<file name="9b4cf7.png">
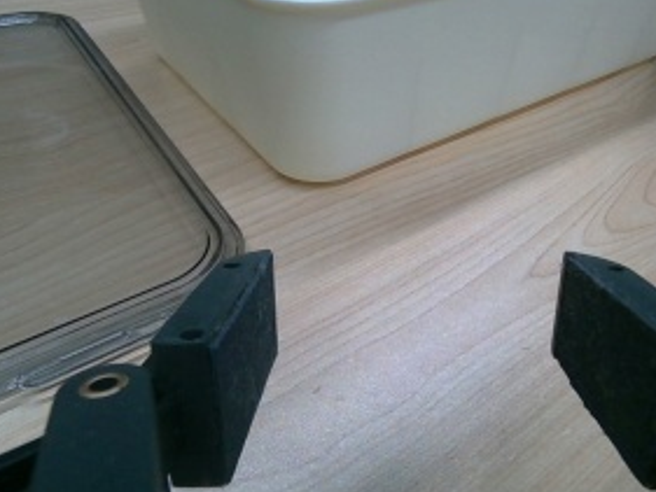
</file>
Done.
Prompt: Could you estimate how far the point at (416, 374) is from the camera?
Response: The range from the camera to the point at (416, 374) is 150 mm.

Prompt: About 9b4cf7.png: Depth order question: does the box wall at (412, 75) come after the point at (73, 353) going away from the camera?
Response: yep

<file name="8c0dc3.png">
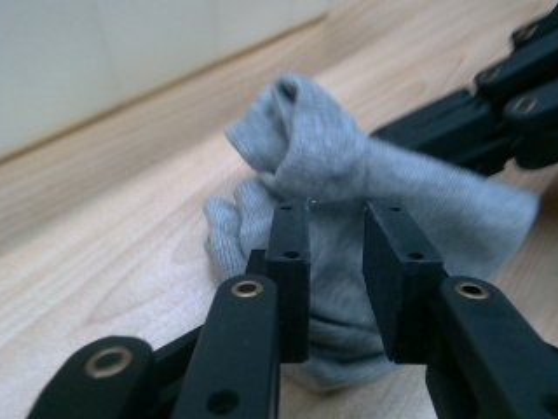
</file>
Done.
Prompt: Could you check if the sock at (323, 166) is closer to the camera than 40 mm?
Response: nope

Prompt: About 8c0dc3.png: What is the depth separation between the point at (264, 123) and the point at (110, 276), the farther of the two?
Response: The camera's distance to the point at (110, 276) is greater than its distance to the point at (264, 123) by 22 mm.

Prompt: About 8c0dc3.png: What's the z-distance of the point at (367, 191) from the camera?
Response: The point at (367, 191) has a depth from the camera of 93 mm.

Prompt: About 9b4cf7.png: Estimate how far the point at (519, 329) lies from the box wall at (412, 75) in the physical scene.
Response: The estimated distance from the point at (519, 329) to the box wall at (412, 75) is 106 mm.

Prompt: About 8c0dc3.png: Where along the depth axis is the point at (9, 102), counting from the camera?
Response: From the lens, the point at (9, 102) is about 142 mm away.

